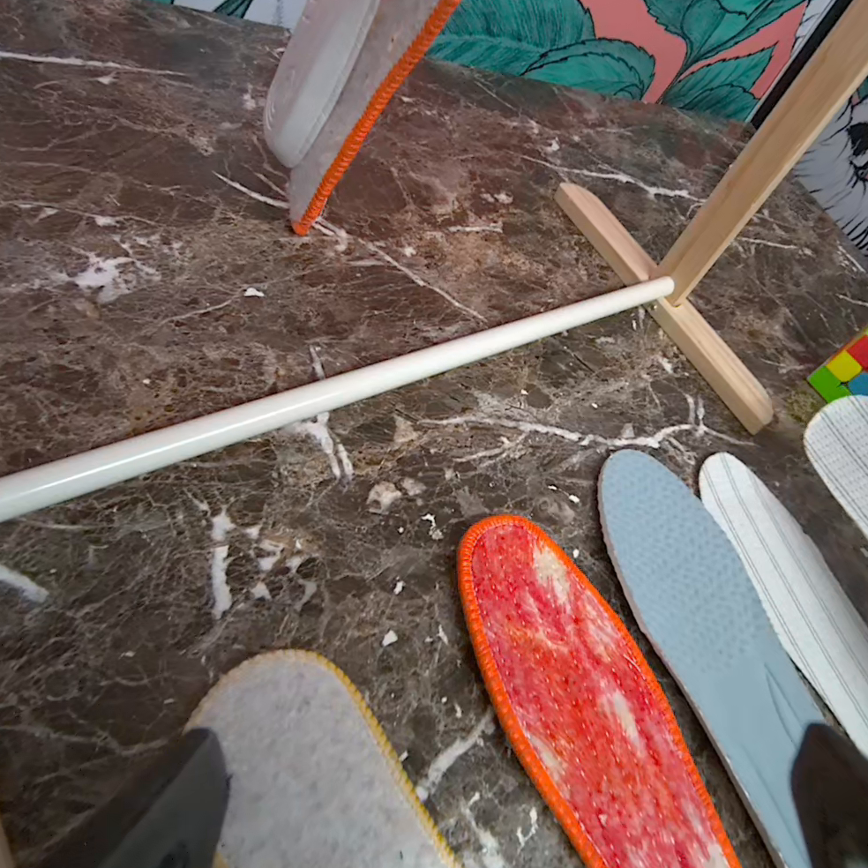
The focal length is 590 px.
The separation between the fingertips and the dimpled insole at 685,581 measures 228 mm.
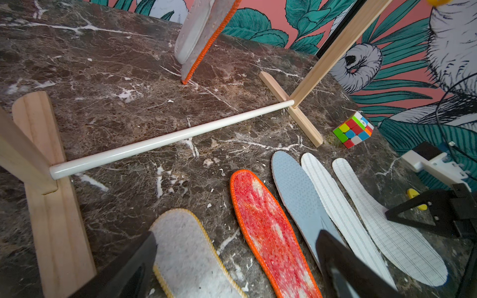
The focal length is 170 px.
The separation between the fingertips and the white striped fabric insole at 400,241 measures 406 mm.
